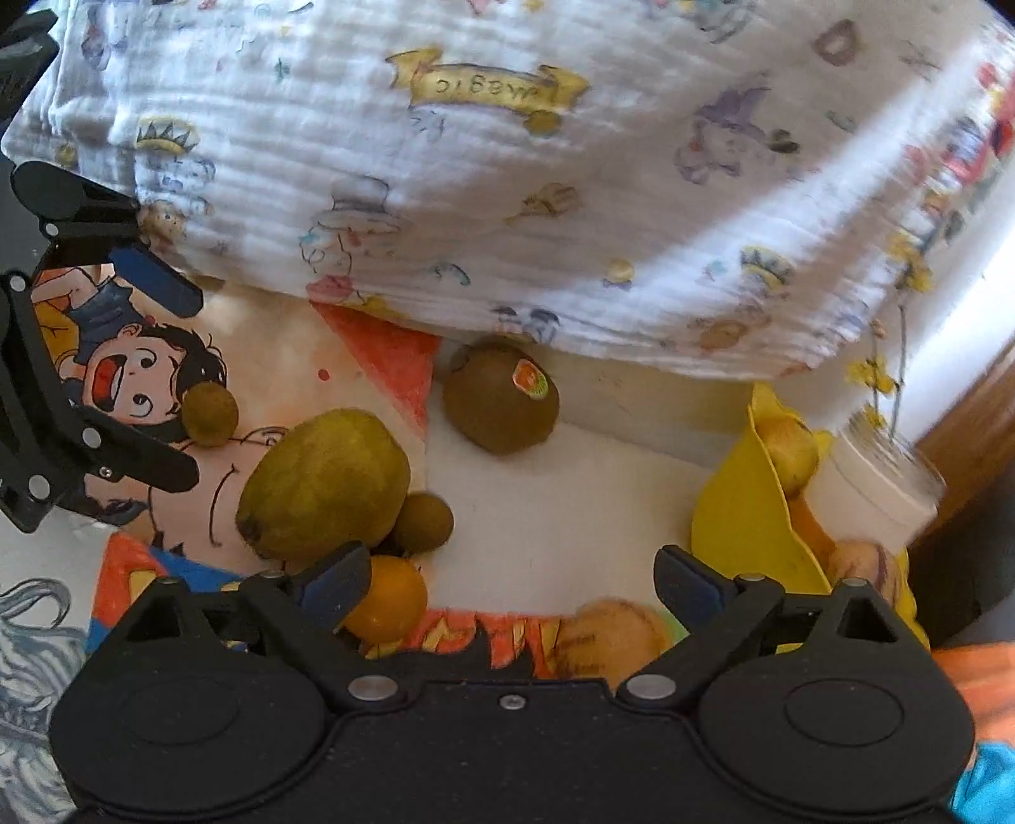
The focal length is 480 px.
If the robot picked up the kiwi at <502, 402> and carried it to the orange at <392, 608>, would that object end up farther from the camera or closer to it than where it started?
Closer
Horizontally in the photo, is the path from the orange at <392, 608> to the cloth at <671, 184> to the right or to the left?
Right
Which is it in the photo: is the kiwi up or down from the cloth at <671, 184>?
Down
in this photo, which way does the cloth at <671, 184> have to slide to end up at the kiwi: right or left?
Left
